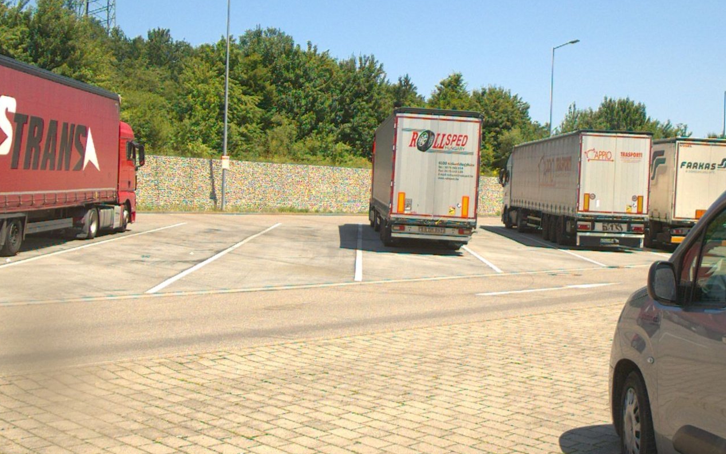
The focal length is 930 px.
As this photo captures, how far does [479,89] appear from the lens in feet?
241

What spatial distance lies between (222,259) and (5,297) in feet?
26.2

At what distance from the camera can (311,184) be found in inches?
2096

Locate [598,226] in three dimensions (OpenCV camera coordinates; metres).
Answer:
(8.25, -0.02, 32.29)

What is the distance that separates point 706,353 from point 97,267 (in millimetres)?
16304

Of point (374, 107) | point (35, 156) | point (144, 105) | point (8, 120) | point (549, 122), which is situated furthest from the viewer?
point (549, 122)

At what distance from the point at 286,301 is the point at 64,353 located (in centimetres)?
575

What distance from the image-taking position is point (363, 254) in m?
25.6

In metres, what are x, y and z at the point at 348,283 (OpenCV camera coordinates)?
(-0.29, 1.07, 18.51)

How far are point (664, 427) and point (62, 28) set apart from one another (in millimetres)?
44291

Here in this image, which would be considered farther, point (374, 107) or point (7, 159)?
point (374, 107)

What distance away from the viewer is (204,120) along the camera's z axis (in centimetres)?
5126

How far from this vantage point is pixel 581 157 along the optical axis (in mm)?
31946

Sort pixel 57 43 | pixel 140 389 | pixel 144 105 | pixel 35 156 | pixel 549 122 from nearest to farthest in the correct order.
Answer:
1. pixel 140 389
2. pixel 35 156
3. pixel 57 43
4. pixel 144 105
5. pixel 549 122

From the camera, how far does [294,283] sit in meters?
18.0

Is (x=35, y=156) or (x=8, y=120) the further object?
(x=35, y=156)

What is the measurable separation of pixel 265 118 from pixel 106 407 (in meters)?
49.7

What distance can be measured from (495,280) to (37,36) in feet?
107

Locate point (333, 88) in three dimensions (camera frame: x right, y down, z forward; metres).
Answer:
(-1.87, -8.42, 59.02)

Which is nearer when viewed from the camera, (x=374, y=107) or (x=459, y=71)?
(x=374, y=107)

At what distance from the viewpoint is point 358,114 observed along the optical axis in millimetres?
59845

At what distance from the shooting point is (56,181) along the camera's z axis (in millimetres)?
22634

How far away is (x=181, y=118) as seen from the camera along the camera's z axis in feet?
171
